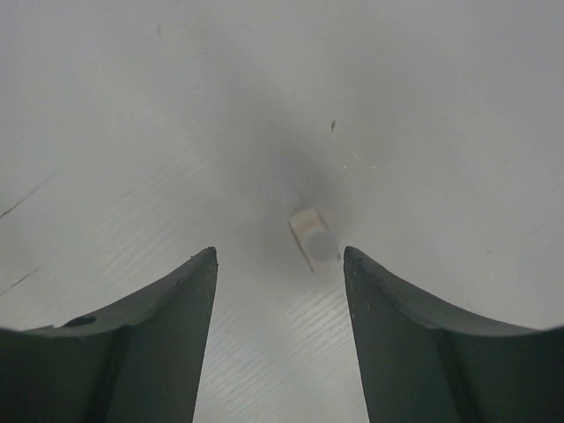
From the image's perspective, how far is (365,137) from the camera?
0.228 meters

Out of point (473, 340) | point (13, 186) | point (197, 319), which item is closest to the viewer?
point (473, 340)

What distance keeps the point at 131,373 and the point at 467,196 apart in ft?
0.749

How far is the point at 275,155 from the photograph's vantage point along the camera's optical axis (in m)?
0.227

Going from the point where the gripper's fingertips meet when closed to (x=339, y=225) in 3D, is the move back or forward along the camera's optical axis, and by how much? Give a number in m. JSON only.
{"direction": "forward", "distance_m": 0.079}

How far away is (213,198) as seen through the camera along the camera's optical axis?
22.6 cm

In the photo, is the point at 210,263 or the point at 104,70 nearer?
the point at 210,263

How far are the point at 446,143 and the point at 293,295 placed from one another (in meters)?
0.144

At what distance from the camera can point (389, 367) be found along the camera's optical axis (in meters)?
0.085

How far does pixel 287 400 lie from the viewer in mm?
228

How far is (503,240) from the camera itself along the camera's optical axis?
23.1 centimetres

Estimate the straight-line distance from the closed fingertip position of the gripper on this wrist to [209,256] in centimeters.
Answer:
3.1

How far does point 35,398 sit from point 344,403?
0.221 m

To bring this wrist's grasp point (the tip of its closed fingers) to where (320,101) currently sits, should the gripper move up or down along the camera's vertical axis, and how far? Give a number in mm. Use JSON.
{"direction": "up", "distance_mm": 93}

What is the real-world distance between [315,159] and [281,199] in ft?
0.115

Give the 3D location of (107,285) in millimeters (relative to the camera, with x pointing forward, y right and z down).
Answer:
(225, -115, 45)

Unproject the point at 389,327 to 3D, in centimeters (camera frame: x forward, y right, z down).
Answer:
(8.6, 2.6, 2.8)

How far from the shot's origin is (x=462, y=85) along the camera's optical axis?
229 mm

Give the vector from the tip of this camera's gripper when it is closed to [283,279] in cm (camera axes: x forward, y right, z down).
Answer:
(7.8, 0.2, 2.5)

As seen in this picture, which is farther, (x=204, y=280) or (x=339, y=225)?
(x=339, y=225)

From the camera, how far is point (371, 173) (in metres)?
0.228

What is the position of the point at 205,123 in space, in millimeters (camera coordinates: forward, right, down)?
(226, -51, -61)

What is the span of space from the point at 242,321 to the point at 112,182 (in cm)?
12.5

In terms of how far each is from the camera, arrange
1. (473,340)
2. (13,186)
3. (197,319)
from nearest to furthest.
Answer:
(473,340) → (197,319) → (13,186)

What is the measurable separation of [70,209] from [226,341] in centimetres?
13.4

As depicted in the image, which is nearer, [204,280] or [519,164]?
[204,280]

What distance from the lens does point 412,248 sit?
0.229 metres
